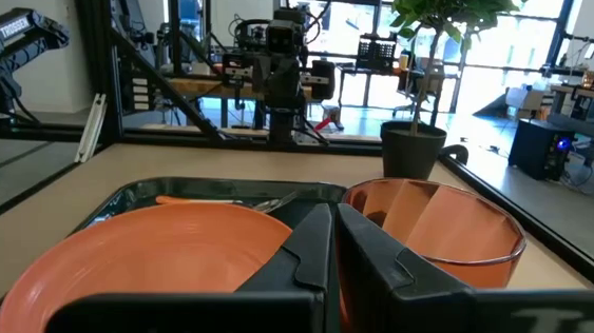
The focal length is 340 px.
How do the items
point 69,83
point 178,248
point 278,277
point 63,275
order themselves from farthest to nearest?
point 69,83 → point 178,248 → point 63,275 → point 278,277

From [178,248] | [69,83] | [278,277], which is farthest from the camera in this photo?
[69,83]

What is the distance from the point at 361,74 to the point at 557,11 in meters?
2.831

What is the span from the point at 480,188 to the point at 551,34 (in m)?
5.536

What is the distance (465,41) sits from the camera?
54.3 cm

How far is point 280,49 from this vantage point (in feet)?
1.847

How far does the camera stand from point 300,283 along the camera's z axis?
0.196 feet

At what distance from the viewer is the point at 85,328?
0.035m

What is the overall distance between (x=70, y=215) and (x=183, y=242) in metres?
0.190

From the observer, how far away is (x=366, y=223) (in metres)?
0.087

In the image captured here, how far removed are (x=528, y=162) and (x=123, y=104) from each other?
13.787 feet

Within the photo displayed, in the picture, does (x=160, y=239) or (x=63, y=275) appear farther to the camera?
(x=160, y=239)

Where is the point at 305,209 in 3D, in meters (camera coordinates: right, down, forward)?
(0.013, 0.065, 0.518)

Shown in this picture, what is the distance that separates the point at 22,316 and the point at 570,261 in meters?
0.580

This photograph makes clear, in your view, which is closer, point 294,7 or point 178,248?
point 178,248

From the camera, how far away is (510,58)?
486.6 centimetres

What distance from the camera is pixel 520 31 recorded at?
15.516 ft

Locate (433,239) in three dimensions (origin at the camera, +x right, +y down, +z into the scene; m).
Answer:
(0.078, 0.042, 0.192)

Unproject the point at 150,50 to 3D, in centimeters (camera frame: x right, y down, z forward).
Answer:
(-89.8, -71.5, 211.5)

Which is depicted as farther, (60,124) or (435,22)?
(60,124)

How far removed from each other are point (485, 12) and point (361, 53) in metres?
4.410

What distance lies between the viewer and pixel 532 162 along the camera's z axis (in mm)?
3694

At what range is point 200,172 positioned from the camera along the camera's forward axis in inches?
25.13
